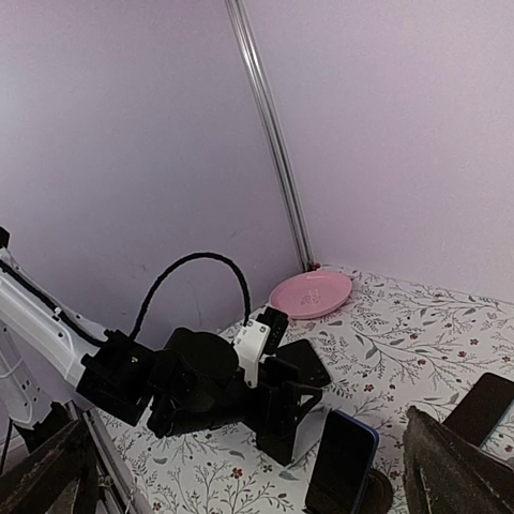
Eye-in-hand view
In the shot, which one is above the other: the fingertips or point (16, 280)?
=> Point (16, 280)
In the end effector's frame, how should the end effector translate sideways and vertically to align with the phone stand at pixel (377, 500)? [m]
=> Right 0.160 meters, down 0.332 meters
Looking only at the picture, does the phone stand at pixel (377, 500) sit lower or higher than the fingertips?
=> Lower
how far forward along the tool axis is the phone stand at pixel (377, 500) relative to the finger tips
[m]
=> 0.130 meters
